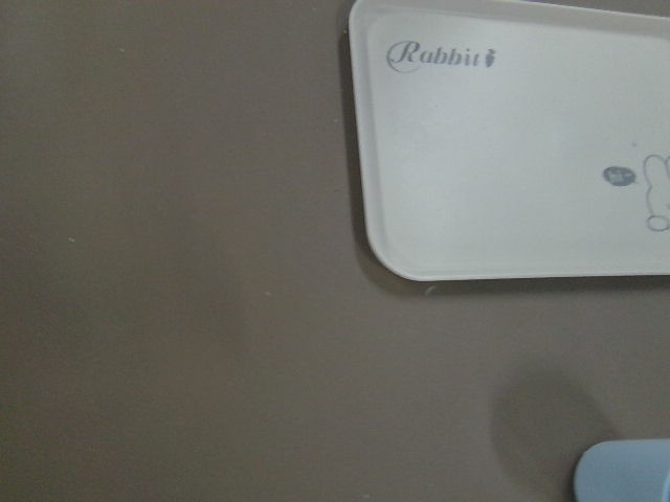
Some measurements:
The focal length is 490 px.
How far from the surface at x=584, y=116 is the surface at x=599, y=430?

23.0 centimeters.

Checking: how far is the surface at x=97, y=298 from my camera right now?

28.4 centimeters.

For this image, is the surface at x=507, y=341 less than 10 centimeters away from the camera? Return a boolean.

False

